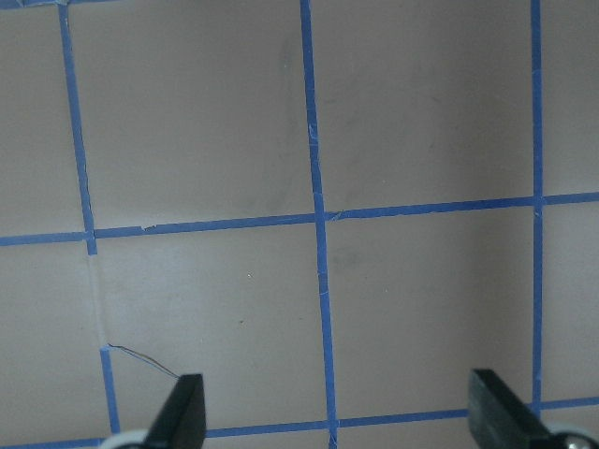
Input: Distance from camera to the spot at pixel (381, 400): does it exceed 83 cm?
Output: no
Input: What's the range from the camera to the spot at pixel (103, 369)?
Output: 48.4 cm
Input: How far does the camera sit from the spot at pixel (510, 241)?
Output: 47.7 cm
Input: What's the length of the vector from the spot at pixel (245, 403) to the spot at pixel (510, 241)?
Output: 34.6 cm
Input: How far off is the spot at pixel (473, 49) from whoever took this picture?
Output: 44.9 cm
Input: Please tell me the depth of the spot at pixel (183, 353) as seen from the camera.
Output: 48.4 cm
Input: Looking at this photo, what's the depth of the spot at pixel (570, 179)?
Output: 46.9 cm
